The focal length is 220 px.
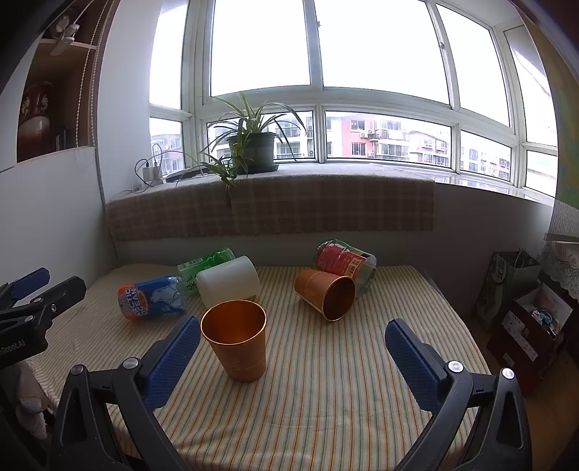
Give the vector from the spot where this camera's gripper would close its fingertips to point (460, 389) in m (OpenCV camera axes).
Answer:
(0.055, 0.009, -0.082)

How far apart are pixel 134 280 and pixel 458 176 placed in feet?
5.426

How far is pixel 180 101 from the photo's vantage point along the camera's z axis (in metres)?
0.938

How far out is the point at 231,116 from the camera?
1.049 m

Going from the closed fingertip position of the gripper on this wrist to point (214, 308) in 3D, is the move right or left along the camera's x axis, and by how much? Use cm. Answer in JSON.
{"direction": "left", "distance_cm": 9.0}

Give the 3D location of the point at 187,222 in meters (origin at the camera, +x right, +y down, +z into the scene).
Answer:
(-0.264, -0.076, 0.521)

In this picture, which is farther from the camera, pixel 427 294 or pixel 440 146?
pixel 440 146

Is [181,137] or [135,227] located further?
[181,137]

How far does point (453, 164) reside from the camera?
1.077 meters

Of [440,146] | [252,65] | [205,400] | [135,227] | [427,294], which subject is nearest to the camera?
[205,400]

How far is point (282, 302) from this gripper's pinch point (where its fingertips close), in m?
0.260

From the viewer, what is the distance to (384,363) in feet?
0.804

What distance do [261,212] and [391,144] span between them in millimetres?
1043

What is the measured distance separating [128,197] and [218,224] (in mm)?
313

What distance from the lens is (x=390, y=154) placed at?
1131 millimetres

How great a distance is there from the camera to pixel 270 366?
0.851 ft

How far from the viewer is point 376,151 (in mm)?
1133

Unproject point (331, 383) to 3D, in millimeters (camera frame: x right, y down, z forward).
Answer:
(48, 156, 230)

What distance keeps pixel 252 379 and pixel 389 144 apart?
4.342 feet

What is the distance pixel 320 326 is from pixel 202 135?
123.4 centimetres

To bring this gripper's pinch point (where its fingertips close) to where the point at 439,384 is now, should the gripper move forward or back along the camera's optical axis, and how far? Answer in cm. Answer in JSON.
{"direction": "back", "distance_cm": 7.5}

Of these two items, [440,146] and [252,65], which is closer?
[252,65]

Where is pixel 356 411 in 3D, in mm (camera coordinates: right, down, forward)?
(71, 172, 190)

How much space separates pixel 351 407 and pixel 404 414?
0.062 meters

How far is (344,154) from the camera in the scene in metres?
1.158

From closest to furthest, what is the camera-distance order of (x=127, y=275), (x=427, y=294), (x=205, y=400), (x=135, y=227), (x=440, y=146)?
(x=205, y=400), (x=427, y=294), (x=127, y=275), (x=135, y=227), (x=440, y=146)

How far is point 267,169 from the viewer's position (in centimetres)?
59.4
